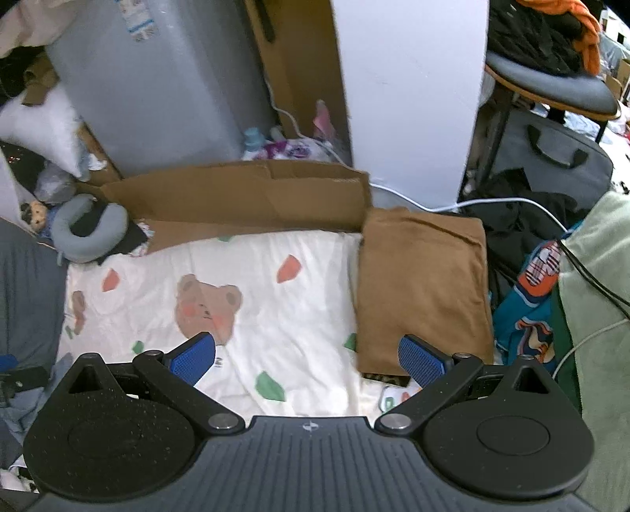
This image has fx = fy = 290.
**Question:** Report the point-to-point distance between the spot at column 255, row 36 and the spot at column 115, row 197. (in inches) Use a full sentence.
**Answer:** The real-world distance between the spot at column 255, row 36 and the spot at column 115, row 197 is approximately 28.5 inches.

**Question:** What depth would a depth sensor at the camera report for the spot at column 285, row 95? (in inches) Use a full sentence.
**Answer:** The spot at column 285, row 95 sits 31.1 inches from the camera.

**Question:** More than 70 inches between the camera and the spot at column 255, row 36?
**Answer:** no

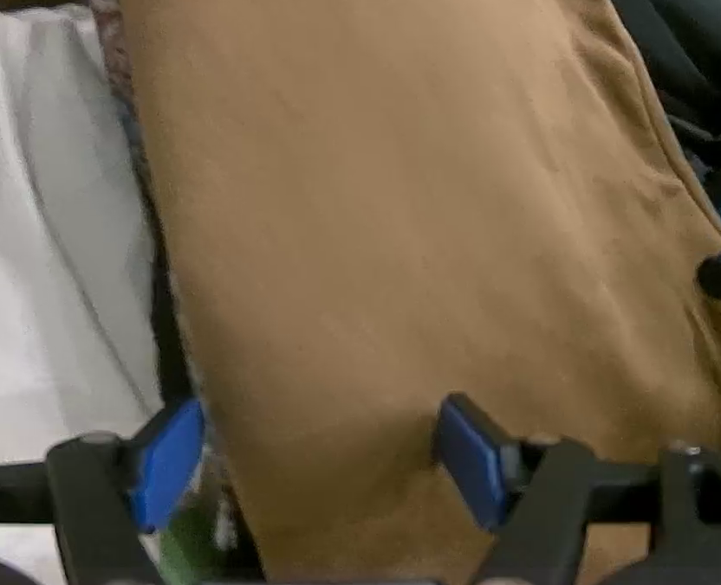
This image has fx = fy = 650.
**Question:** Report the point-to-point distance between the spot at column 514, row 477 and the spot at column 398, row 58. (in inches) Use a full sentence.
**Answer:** The real-world distance between the spot at column 514, row 477 and the spot at column 398, row 58 is approximately 5.3 inches.

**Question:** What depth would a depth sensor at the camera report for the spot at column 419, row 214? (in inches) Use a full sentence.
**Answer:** The spot at column 419, row 214 sits 6.9 inches from the camera.

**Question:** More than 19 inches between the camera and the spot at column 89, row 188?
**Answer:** no

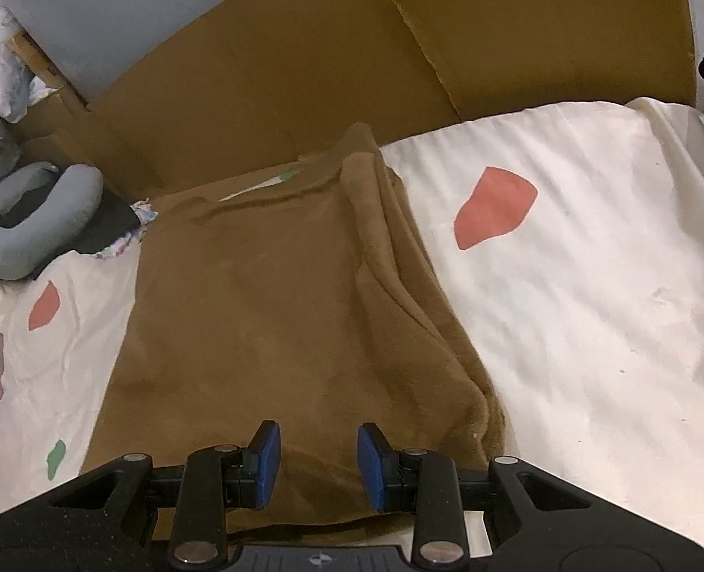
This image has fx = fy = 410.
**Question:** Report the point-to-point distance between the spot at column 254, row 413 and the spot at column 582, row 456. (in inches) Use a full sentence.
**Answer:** The real-world distance between the spot at column 254, row 413 and the spot at column 582, row 456 is approximately 6.9 inches.

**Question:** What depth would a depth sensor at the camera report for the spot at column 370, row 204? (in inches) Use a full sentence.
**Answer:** The spot at column 370, row 204 sits 11.1 inches from the camera.

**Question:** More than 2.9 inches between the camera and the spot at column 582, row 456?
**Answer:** yes

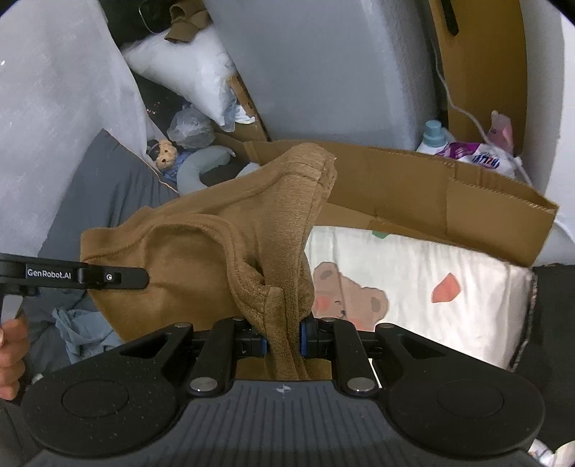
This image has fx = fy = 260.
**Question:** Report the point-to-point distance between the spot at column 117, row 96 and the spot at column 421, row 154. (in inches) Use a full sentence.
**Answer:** The real-world distance between the spot at column 117, row 96 and the spot at column 421, row 154 is approximately 37.6 inches.

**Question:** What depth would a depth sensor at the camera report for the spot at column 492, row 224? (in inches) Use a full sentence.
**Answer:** The spot at column 492, row 224 sits 17.0 inches from the camera.

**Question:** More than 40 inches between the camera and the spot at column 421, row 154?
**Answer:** no

